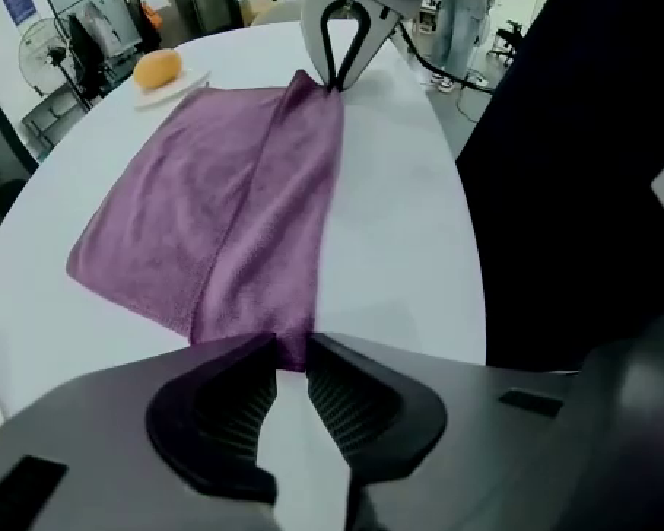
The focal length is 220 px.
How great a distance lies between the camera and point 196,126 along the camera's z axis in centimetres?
17.8

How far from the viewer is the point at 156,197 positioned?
142 millimetres

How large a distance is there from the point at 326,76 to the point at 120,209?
0.243 m

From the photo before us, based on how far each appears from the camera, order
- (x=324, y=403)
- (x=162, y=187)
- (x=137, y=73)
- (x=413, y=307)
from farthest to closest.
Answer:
(x=137, y=73) > (x=162, y=187) > (x=413, y=307) > (x=324, y=403)

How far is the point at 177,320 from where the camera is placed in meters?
0.113

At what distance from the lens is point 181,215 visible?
0.137 m

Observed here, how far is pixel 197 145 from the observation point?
16.5cm

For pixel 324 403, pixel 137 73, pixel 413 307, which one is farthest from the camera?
pixel 137 73

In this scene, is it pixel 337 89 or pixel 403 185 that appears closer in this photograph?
pixel 403 185

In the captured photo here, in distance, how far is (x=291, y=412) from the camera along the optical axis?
0.103 m

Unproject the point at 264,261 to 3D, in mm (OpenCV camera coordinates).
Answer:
(-40, -1, 128)

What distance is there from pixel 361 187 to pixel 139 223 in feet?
0.584

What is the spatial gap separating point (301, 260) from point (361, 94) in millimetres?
208

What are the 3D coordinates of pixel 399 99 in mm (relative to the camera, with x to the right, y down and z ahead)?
(82, -178, 200)

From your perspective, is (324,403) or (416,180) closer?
(324,403)

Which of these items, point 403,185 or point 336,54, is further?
point 336,54

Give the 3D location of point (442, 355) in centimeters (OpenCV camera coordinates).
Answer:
(5.9, 4.9, 11.4)

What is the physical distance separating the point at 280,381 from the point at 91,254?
0.187 metres

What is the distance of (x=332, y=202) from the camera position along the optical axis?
0.146 m

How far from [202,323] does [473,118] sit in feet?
6.989

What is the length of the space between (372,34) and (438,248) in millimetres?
210

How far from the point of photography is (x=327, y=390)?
100 mm

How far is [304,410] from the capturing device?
0.339ft
